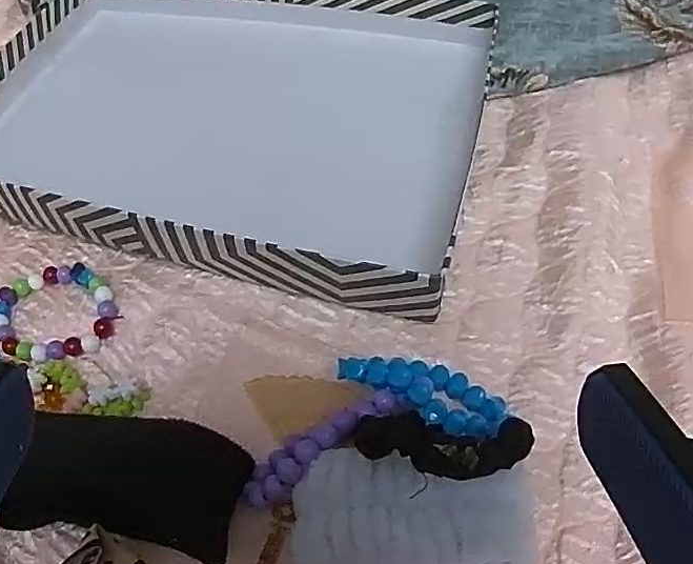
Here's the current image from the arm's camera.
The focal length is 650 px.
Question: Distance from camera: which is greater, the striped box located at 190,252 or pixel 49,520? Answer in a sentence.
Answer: Between the striped box located at 190,252 and pixel 49,520, the one lying at greater depth is the striped box located at 190,252.

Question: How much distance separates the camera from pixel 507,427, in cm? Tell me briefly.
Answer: Pixel 507,427 lies at roughly 22.3 centimeters from the camera.

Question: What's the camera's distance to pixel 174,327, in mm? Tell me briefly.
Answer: The distance between the lens and pixel 174,327 is 298 millimeters.

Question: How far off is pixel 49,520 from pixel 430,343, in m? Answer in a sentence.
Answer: The actual distance between pixel 430,343 and pixel 49,520 is close to 0.179 meters.

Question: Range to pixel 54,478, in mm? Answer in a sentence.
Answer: In this image, the depth of pixel 54,478 is roughly 225 millimeters.

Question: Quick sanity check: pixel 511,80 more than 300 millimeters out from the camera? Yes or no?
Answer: Yes.

